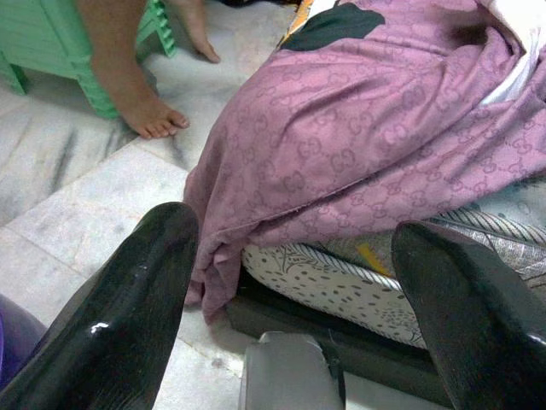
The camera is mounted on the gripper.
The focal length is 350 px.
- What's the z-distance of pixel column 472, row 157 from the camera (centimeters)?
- Roughly 19.3 centimeters from the viewpoint.
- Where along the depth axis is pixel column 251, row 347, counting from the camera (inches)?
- Approximately 11.2 inches.
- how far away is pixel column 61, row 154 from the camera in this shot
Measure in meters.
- Depth: 0.788 meters.
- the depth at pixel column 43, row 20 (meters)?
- That's 0.664 meters.
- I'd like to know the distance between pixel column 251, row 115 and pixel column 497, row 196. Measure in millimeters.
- Estimated: 179 millimeters.
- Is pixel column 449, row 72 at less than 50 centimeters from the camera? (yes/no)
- yes
